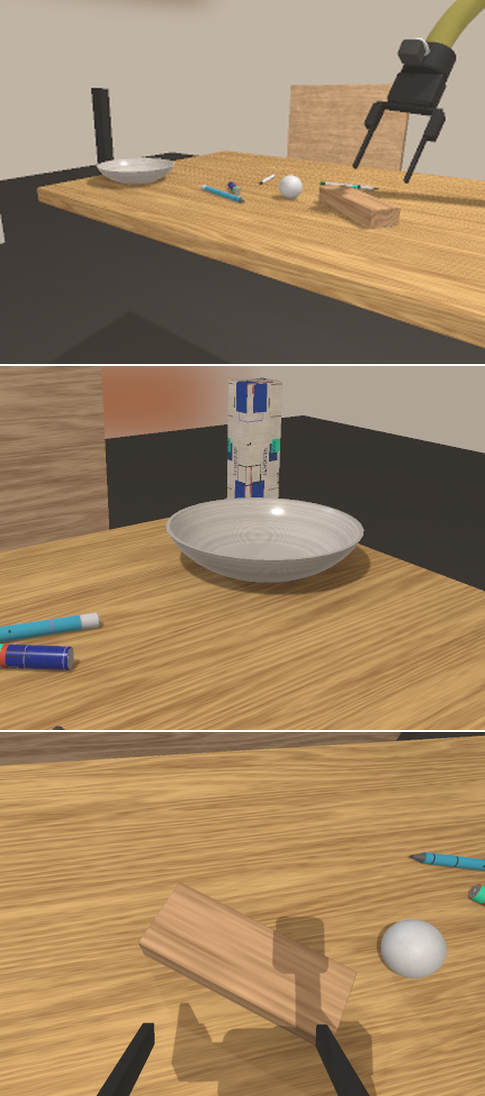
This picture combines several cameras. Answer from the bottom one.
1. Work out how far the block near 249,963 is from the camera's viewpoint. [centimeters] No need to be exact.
22
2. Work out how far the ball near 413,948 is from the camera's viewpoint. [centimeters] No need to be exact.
22
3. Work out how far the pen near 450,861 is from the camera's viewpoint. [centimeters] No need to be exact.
30
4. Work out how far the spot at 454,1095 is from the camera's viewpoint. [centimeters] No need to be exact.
23
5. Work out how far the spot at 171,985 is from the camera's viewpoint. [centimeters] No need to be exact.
23
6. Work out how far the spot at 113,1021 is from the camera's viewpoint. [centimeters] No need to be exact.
22
